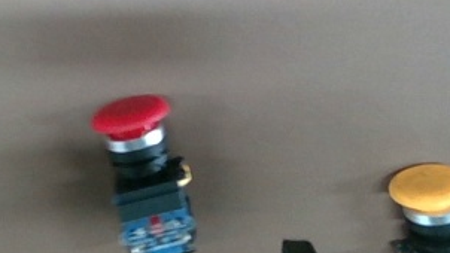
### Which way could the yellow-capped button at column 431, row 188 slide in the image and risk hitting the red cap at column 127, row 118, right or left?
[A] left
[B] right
A

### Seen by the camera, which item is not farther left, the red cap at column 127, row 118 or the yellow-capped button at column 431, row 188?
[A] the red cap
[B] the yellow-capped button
B

